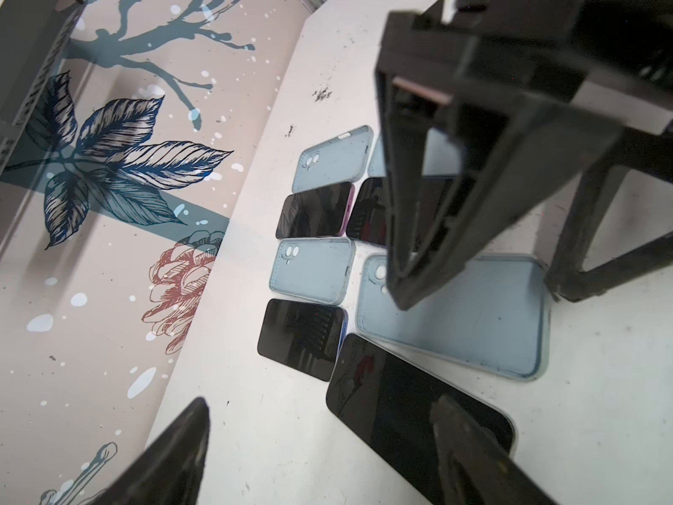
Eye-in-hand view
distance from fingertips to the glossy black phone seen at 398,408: 0.157 m
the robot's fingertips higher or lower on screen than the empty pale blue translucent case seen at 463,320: lower
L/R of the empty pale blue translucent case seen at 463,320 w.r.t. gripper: right
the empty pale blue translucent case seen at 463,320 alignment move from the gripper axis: right by 0.109 m, down by 0.055 m
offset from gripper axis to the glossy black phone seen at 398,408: right by 0.062 m, down by 0.117 m
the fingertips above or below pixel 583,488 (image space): above
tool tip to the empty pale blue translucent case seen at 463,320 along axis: 0.107 m
